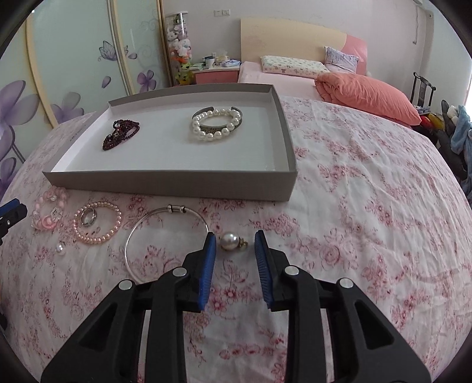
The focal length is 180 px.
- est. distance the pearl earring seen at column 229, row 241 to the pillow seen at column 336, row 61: 211.7 cm
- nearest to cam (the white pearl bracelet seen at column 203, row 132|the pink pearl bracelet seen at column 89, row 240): the pink pearl bracelet
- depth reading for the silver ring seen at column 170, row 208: 14.0 cm
